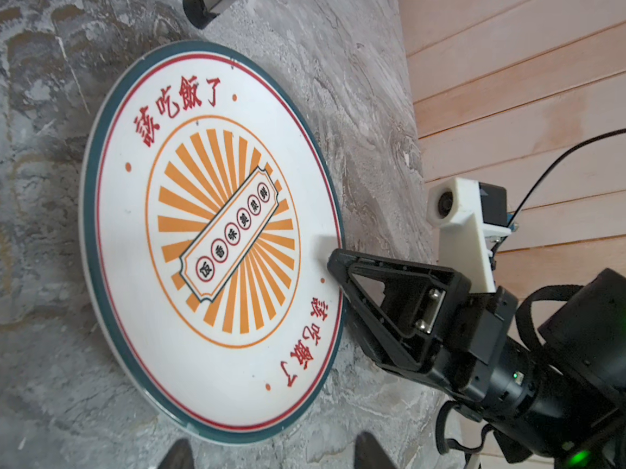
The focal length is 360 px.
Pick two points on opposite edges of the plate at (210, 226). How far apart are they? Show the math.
Physical span ~ 16.6 cm
Edges: (207, 42), (215, 441)
Span in the image = sqrt((215 - 207)**2 + (441 - 42)**2) = 399 px
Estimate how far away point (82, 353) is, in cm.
12.7
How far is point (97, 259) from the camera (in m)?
0.122
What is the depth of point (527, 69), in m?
0.478
